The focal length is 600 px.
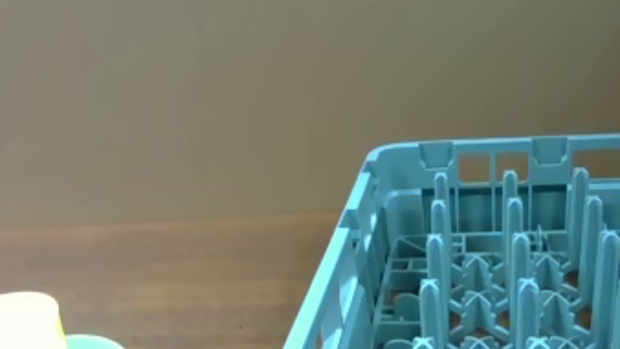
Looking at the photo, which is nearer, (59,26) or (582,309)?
(582,309)

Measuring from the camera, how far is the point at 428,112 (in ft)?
1.941

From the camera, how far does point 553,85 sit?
1.831 feet

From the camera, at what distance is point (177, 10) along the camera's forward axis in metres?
0.606

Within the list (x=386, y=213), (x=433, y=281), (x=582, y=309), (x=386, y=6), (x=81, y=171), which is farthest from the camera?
(x=81, y=171)

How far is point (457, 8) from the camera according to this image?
1.810ft

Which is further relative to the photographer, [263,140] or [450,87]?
[263,140]

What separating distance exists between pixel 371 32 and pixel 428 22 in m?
0.055

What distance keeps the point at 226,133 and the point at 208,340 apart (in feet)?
0.805

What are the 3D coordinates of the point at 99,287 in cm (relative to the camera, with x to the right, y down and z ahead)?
(-18.9, 10.5, 57.2)

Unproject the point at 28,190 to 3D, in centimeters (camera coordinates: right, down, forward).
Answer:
(-30.8, 1.9, 71.2)

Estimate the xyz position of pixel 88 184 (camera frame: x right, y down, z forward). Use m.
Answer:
(-0.238, 0.013, 0.694)

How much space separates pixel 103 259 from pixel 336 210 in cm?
23.9

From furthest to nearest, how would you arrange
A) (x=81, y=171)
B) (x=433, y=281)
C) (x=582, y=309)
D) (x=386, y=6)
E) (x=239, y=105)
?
(x=81, y=171) → (x=239, y=105) → (x=386, y=6) → (x=582, y=309) → (x=433, y=281)

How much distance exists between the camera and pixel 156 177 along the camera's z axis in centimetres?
67.6

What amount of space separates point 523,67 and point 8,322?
0.465 metres

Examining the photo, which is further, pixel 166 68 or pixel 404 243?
pixel 166 68

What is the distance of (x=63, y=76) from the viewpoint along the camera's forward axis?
0.654m

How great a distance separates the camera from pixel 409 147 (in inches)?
19.76

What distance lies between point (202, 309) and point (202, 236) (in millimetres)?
149

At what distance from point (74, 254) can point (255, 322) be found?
0.263 meters

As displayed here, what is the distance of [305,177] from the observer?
0.642 meters

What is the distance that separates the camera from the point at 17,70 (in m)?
0.661
